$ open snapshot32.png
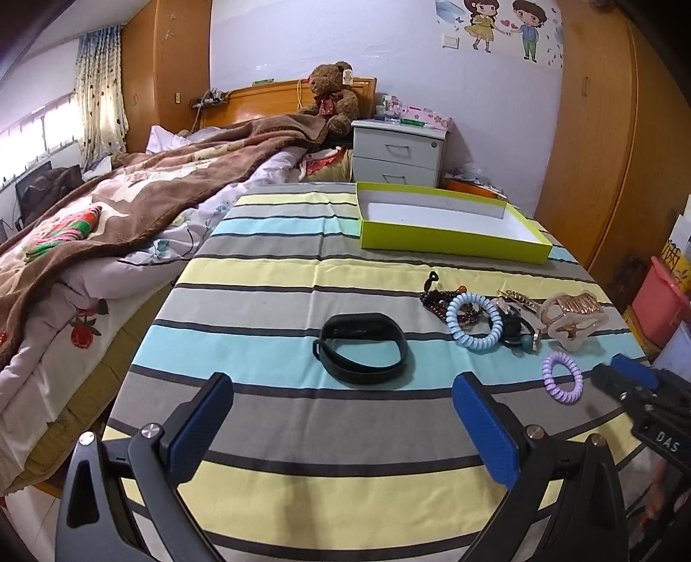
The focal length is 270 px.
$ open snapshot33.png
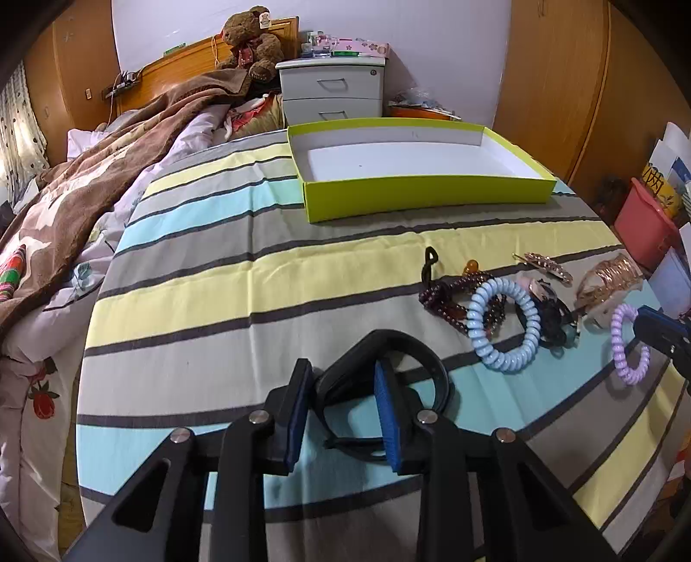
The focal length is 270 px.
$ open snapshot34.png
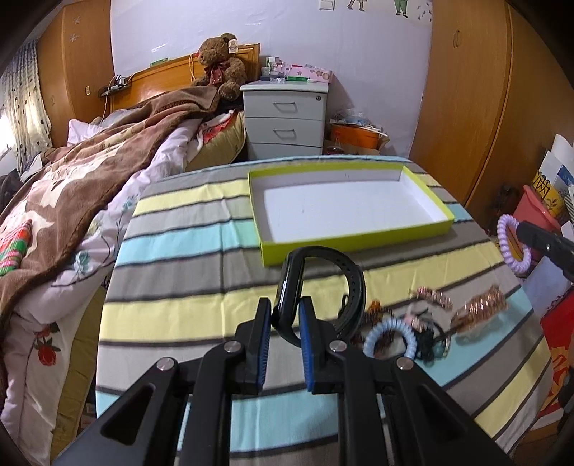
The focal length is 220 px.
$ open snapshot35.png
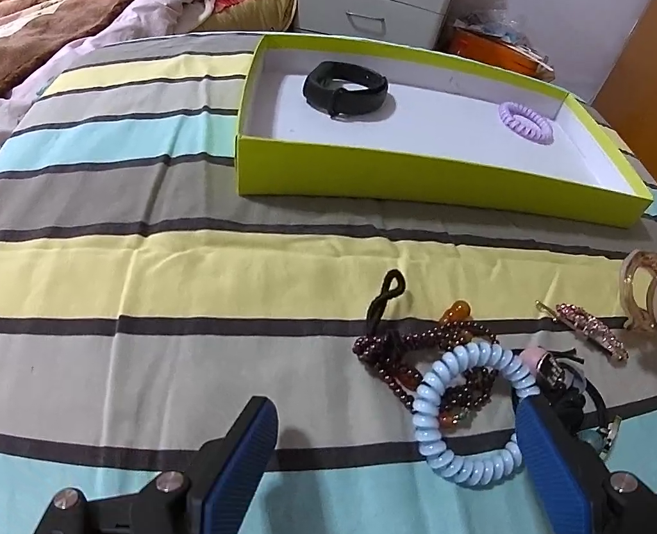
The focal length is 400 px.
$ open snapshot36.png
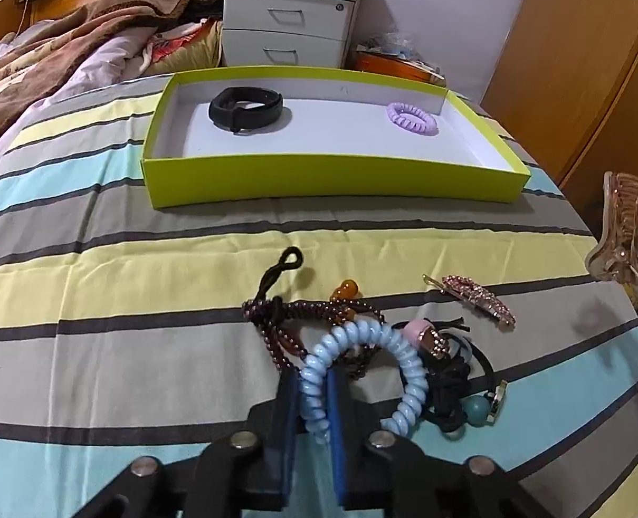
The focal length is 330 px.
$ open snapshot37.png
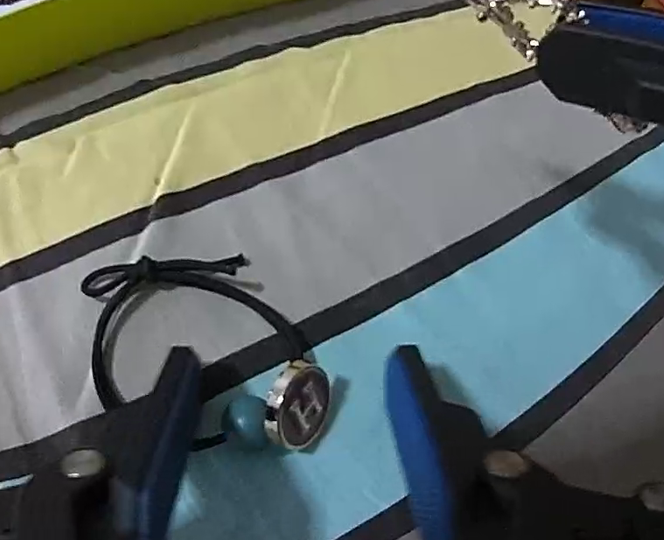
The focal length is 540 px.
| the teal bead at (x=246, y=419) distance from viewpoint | 115 mm. |
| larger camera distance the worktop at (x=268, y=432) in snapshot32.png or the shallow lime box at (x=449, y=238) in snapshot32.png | The shallow lime box. |
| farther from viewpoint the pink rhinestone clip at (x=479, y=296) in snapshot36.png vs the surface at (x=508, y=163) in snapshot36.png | The surface at (x=508, y=163) in snapshot36.png. |
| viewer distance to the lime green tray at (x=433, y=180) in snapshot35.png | 192 mm. |
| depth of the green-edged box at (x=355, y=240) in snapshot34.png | 226 mm. |
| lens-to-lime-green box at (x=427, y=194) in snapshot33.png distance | 191 mm. |
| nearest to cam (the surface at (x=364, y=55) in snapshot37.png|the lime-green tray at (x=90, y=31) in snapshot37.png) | The lime-green tray at (x=90, y=31) in snapshot37.png. |
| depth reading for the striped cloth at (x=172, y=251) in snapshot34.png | 244 mm. |
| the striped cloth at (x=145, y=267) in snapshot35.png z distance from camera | 161 mm. |
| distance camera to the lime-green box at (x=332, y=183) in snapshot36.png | 188 mm. |
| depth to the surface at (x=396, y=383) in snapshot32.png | 171 mm. |
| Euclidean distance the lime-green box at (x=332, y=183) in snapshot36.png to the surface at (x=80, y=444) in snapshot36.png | 187 mm. |
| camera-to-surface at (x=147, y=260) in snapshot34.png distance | 233 mm. |
